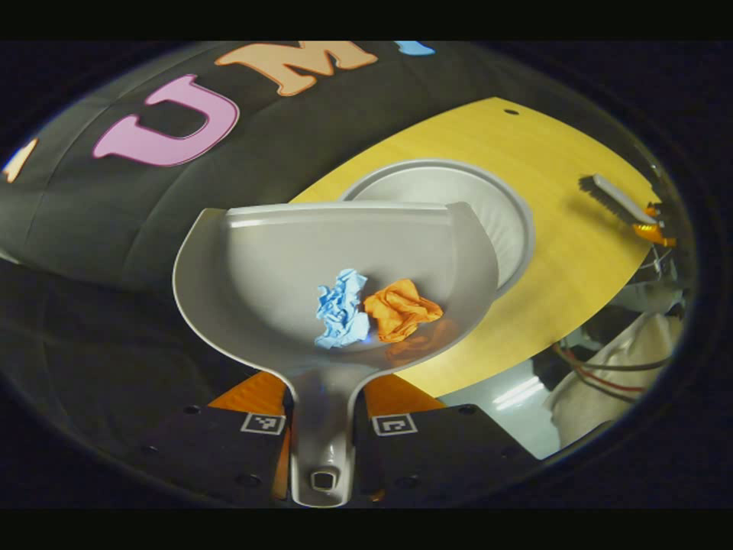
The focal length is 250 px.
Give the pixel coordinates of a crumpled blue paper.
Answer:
[342,307]

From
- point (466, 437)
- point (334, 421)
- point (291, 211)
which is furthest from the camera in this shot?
point (291, 211)

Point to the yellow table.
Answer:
[574, 251]

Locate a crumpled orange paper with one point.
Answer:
(401,308)

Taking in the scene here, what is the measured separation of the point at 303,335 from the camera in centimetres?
14.3

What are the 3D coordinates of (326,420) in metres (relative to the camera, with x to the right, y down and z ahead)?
(-0.015, 0.073, 0.088)

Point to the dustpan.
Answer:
(300, 259)

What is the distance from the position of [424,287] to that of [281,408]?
0.392ft

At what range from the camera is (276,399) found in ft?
0.279

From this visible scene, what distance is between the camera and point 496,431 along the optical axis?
56mm

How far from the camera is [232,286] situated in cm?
15.0

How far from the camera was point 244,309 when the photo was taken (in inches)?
5.70

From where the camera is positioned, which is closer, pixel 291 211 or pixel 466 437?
pixel 466 437

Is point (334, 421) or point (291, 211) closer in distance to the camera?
point (334, 421)

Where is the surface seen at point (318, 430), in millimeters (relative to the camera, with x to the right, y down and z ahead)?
(-18, 78, 84)

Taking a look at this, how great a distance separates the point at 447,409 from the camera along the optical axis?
7.4 centimetres

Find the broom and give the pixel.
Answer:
[613,198]

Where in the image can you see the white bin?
(498, 206)

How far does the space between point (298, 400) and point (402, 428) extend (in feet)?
0.162

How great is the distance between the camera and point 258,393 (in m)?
0.087

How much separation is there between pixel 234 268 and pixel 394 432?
154mm

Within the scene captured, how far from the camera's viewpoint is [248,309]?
5.74 inches
